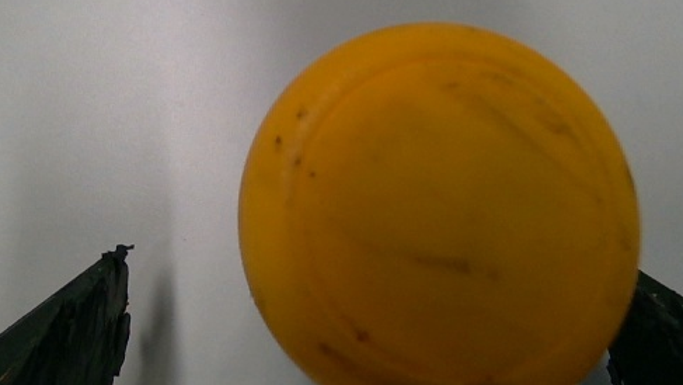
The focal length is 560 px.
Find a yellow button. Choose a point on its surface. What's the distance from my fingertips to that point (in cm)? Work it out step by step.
Where the fingertips would meet: at (351, 271), depth ≈ 10.0 cm
Yellow button: at (441, 215), depth ≈ 5.9 cm
Forward = object depth − fingertip depth = 5.9 − 10.0 = -4.1 cm
Right of the fingertips ≈ 0.6 cm
Down from the fingertips ≈ -1.5 cm
Total distance = √(forward² + right² + down²) = √((-4.1)² + 0.6² + (-1.5)²) = 4.4 cm
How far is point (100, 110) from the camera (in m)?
0.126
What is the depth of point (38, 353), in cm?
7.1
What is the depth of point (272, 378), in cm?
11.6
